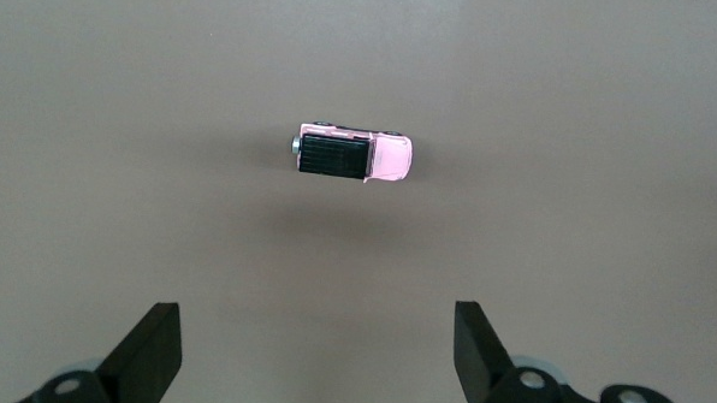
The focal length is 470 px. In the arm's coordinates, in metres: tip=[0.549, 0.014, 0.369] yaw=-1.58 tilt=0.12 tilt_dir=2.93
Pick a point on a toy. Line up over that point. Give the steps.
Toy: pixel (326, 148)
Where the gripper would land: (345, 129)
Gap right in the picture ≈ -0.019 m
Gap up in the picture ≈ -0.016 m
Picture right, in the arm's axes = (cos(yaw), sin(yaw)) = (cos(-1.58), sin(-1.58)) = (-0.009, -1.000)
Picture up, in the arm's axes = (-sin(yaw), cos(yaw)) = (1.000, -0.009)
Move = gap right × picture right + gap up × picture up = -0.019 × (-0.009, -1.000) + (-0.016) × (1.000, -0.009) = (-0.016, 0.019) m
New position = tip + move = (0.549, 0.014) + (-0.016, 0.019) = (0.533, 0.033) m
Length of the move = √((-0.016)² + 0.019²) = 0.025 m
Lined up before moving (within 0.02 m)? 0.025 ≥ 0.02, so no
